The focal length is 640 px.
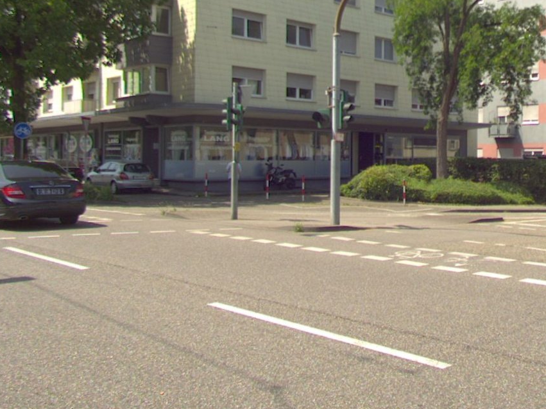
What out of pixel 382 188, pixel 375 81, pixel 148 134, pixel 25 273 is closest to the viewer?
pixel 25 273

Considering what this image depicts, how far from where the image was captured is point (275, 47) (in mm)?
33505

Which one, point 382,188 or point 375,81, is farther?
point 375,81

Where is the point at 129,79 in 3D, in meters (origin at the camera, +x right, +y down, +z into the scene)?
(-7.21, -6.30, 34.63)

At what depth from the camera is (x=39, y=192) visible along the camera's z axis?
539 inches

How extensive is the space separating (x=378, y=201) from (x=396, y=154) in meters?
14.1

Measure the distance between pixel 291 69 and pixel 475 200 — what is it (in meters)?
12.9

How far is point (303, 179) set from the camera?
114 feet

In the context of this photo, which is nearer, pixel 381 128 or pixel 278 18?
pixel 278 18

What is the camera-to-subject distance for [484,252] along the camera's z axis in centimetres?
1186

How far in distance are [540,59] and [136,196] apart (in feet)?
61.4

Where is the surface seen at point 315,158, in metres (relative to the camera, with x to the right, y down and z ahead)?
(2.38, -2.45, 35.27)

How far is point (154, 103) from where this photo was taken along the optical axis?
3233cm

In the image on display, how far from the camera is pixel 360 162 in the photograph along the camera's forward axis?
39534 millimetres

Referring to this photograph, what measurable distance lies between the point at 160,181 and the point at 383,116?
13566 millimetres

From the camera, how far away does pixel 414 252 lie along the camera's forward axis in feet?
39.2

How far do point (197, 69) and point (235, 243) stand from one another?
19233 mm

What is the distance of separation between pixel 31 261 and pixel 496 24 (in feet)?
74.0

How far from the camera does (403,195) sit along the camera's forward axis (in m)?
24.5

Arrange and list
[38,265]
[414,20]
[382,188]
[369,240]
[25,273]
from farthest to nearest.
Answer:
[414,20] > [382,188] > [369,240] > [38,265] > [25,273]

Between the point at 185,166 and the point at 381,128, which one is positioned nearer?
the point at 185,166

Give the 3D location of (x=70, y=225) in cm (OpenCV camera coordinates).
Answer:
(-389, 36, 1375)

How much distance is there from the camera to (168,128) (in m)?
33.5
